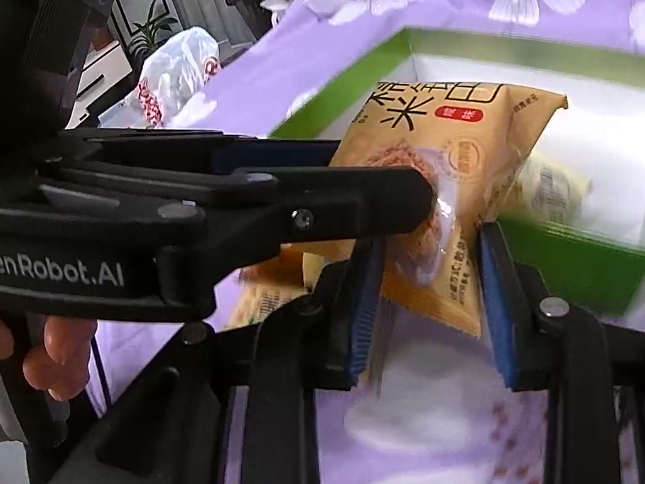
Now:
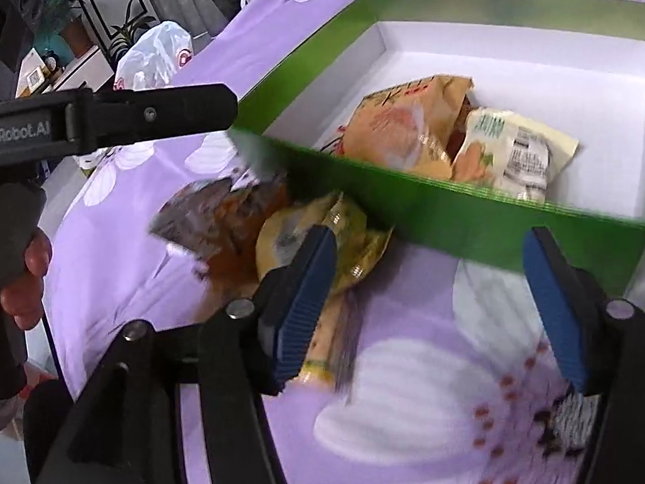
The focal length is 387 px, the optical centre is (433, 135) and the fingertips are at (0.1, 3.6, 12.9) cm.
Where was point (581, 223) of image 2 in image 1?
[587, 248]
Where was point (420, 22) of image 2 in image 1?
[452, 57]
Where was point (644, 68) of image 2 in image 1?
out of view
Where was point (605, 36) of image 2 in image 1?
[621, 85]
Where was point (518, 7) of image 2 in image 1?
[543, 52]
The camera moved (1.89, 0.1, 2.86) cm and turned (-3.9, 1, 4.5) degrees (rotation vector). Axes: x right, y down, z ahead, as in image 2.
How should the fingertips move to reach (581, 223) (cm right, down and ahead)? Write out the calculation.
Same point in image 1: (587, 248)
Lens distortion: too large to triangulate
Depth ~ 13.7 cm
Right of the camera ~ 5.6 cm
Down from the camera ~ 3.3 cm
Offset = (right, down, depth) - fingertips = (5.6, 3.3, 13.7) - (0.1, 3.6, 12.9) = (5.5, -0.3, 0.8) cm
Between the fingers? no
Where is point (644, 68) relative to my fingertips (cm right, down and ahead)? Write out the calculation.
Same point in image 1: out of view, so can't triangulate
Depth ~ 27.7 cm
Right of the camera ~ 17.0 cm
Down from the camera ~ -5.4 cm
Offset = (right, down, depth) - fingertips = (17.0, -5.4, 27.7) - (0.1, 3.6, 12.9) = (16.9, -9.0, 14.8) cm
Between the fingers? no
